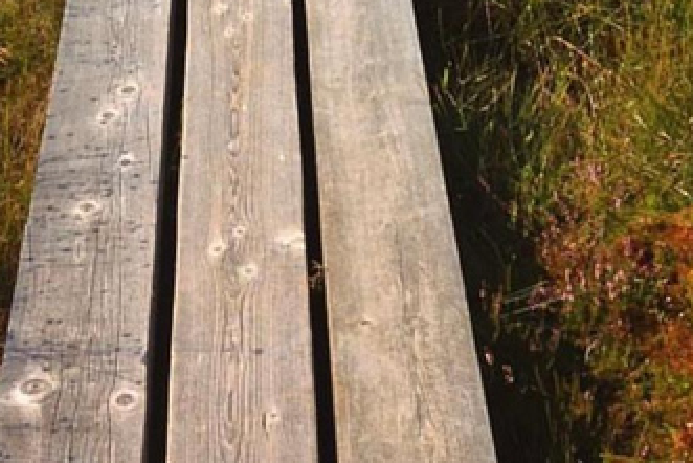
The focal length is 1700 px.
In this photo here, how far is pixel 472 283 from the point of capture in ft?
12.4

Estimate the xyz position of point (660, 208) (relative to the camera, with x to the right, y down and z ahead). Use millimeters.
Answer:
(741, -55, 4022)

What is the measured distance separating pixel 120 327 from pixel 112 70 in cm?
100

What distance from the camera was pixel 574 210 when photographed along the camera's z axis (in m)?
4.00

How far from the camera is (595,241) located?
3.88m

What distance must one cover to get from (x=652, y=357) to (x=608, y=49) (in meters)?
1.22

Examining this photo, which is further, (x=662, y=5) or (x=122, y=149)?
(x=662, y=5)

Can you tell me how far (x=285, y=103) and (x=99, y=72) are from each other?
1.52 ft

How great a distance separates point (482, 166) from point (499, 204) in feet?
0.44

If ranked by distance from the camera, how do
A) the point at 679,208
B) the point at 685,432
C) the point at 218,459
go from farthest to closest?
the point at 679,208 > the point at 685,432 > the point at 218,459

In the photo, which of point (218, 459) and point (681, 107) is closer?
point (218, 459)

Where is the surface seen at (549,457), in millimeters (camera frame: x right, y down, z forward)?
(387, 430, 3281)

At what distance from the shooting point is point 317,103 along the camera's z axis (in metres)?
3.83

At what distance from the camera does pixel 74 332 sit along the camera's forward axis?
10.2 feet

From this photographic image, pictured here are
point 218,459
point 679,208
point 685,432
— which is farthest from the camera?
point 679,208

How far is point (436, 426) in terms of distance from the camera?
115 inches

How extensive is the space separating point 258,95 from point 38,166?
0.54 meters

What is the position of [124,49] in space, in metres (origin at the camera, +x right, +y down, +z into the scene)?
(-0.53, -0.43, 4.04)

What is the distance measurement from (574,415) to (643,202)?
81 centimetres

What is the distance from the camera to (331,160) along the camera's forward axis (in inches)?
143

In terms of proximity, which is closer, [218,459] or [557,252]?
[218,459]

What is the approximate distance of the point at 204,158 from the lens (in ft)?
11.9

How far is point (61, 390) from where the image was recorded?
298 cm
